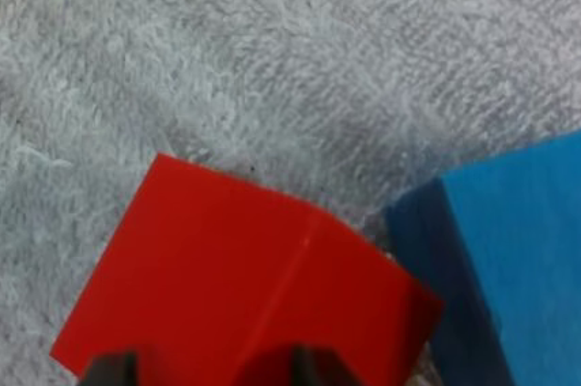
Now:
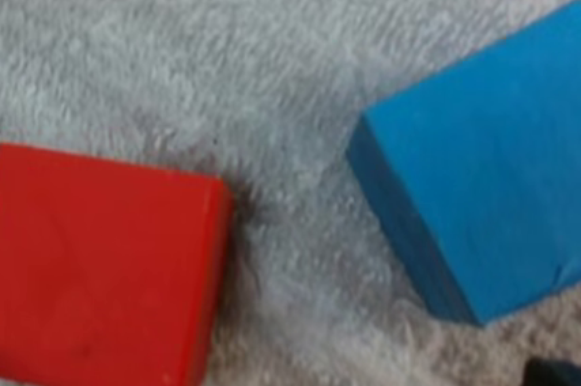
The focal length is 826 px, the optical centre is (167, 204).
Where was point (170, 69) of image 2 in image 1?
[214, 87]
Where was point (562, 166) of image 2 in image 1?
out of view
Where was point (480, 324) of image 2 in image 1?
out of view
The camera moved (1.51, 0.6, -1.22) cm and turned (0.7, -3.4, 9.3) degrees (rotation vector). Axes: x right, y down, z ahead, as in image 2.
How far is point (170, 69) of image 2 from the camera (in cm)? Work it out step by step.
Match in image 1: (214, 87)
Lens distortion: small
Without the rotation = (214, 87) rotated by (-0.7, 3.4, -9.3) degrees = (244, 87)
Shift in x = 244 − 170 = 74 px
Pixels from centre = 244 − 167 = 77 px
Depth = (focal length × move right − pixels from centre × move ahead) / shift = (826 × 1.51 − 77 × (-1.22)) / 74 = (1247.26 − (-93.94)) / 74 = 1341.2 / 74 = 18.1 cm
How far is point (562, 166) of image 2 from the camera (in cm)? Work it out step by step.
Match in image 1: out of view, so can't triangulate
Estimated depth ≈ 12.6 cm
